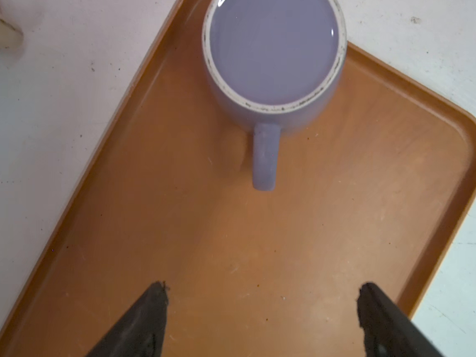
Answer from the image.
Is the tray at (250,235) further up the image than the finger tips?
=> Yes.
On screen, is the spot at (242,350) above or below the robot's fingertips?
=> Below.
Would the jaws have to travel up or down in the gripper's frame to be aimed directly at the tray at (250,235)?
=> Down.
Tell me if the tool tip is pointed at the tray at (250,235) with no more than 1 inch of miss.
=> No.
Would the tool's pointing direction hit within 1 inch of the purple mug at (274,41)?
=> No.
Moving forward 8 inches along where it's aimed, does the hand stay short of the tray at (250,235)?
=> No.
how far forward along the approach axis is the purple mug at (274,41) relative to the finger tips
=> 3.4 inches.
